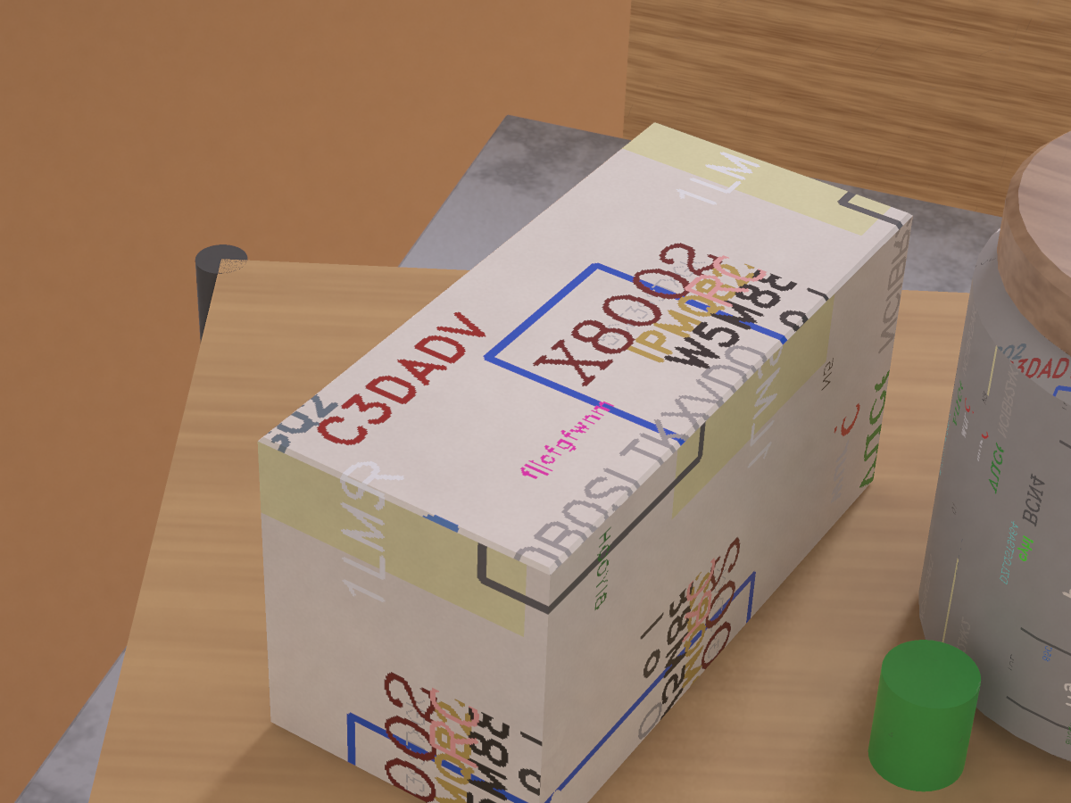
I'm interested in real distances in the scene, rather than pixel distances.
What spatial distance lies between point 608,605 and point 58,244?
76.55 inches

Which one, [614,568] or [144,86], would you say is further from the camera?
[144,86]

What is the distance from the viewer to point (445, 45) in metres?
2.647

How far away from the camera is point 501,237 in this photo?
1109 mm

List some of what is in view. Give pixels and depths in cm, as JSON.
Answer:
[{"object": "box", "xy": [577, 473], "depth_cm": 43.2}]

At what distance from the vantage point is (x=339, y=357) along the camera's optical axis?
580 mm

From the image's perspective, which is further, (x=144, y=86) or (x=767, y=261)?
(x=144, y=86)

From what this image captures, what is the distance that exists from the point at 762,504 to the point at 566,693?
74 millimetres

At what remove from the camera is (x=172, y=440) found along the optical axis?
2.083 metres

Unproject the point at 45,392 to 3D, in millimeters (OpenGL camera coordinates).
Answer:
(-430, 8, -2132)

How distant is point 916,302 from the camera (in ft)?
1.988

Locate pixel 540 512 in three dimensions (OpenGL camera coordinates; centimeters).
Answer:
(0.1, -1.9, -42.3)

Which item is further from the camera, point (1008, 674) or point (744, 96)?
point (744, 96)

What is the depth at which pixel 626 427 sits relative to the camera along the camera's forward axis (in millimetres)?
443

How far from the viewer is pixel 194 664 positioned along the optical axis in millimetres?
494

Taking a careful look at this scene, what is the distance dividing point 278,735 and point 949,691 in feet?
0.430

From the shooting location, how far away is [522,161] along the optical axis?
116.2cm

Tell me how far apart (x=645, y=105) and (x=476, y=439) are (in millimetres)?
1045
